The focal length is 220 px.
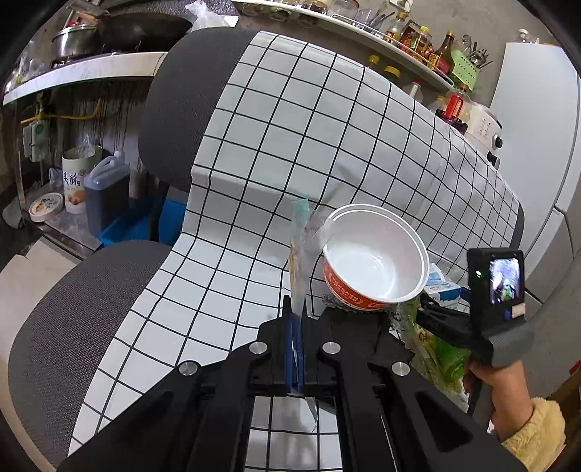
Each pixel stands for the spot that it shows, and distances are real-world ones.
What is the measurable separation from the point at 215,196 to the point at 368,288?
0.807ft

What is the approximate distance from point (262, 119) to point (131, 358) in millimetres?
309

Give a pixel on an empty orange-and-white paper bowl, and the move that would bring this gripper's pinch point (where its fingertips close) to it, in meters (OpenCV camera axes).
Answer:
(374,261), offset (0.123, -0.012, 0.192)

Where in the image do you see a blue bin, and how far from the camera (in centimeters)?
[127, 225], 69.3 centimeters

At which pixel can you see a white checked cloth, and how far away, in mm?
[290,145], 267 mm

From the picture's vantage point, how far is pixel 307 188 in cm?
28.7

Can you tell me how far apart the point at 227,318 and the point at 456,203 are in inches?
16.52

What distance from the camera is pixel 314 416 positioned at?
171 mm

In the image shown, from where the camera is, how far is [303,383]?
6.7 centimetres

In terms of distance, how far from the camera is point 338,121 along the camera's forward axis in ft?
0.859

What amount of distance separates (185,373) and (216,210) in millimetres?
266

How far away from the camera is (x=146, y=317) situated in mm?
196

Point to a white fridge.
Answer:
[537,145]

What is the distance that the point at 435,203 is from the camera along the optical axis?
0.321 m

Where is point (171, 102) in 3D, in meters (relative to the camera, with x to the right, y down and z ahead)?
(-0.167, -0.199, 0.228)

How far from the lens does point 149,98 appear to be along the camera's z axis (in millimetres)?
221

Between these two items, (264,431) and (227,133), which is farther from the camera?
(227,133)

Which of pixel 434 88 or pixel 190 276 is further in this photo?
pixel 434 88

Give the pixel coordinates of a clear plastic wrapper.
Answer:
(301, 250)

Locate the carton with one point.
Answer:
(442, 288)

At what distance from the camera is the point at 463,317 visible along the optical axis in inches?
7.30

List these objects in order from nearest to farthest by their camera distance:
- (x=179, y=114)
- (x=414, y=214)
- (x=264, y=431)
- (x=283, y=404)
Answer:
(x=264, y=431)
(x=283, y=404)
(x=179, y=114)
(x=414, y=214)

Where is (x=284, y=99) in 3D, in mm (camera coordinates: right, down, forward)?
(-11, -193, 248)
